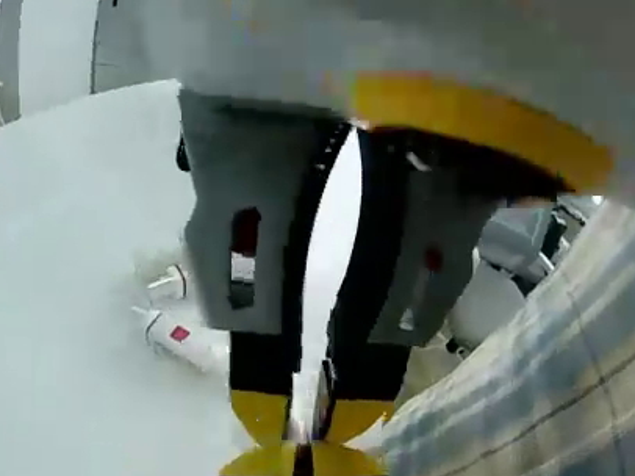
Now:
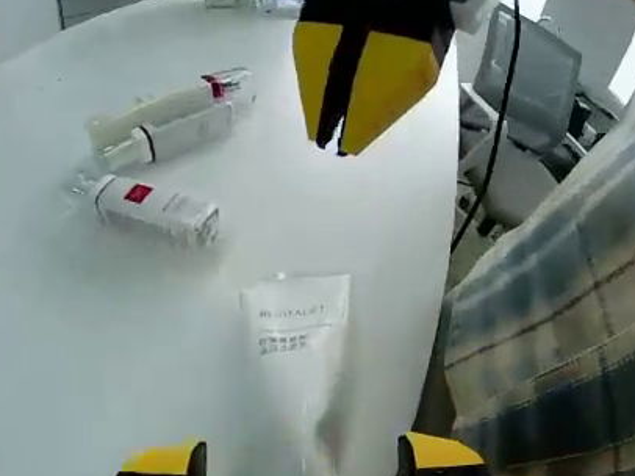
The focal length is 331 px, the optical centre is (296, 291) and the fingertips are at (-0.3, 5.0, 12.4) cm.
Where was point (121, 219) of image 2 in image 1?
[164, 349]
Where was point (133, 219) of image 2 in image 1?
[175, 354]
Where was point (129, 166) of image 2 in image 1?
[165, 297]
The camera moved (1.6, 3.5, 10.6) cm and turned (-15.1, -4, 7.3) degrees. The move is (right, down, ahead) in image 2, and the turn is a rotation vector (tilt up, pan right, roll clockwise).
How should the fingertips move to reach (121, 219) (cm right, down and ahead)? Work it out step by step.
Same point in image 1: (164, 349)
Lens distortion: too large to triangulate
Estimated depth ~ 18.9 cm
Right of the camera ~ -11.4 cm
Down from the camera ~ -4.7 cm
From the fingertips = (right, down, depth) - fingertips = (-11.4, -4.7, 18.9) - (-0.3, 5.0, 12.4) = (-11.1, -9.7, 6.5) cm
If I closed now, would that point be between the fingertips? no
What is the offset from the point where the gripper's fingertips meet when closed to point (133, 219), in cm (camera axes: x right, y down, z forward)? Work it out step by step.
Same point in image 1: (175, 354)
Lens distortion: too large to triangulate
Estimated depth ~ 18.5 cm
Right of the camera ~ -10.2 cm
Down from the camera ~ -4.5 cm
From the fingertips = (right, down, depth) - fingertips = (-10.2, -4.5, 18.5) - (-0.3, 5.0, 12.4) = (-9.9, -9.5, 6.1) cm
If I closed now, would that point be between the fingertips? no
